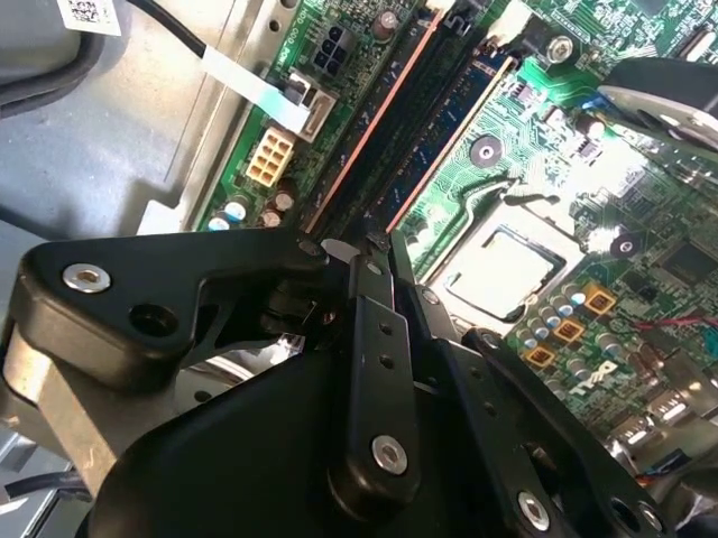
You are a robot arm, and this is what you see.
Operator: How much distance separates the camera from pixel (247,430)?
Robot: It's 0.065 m away.
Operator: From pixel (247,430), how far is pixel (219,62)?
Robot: Around 0.114 m, point to point.
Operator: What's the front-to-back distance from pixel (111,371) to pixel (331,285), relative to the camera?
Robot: Pixel (331,285) sits 0.047 m further back.
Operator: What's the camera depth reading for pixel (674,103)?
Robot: Looks like 0.098 m.
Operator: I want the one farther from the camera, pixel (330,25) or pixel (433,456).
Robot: Pixel (330,25), by depth.
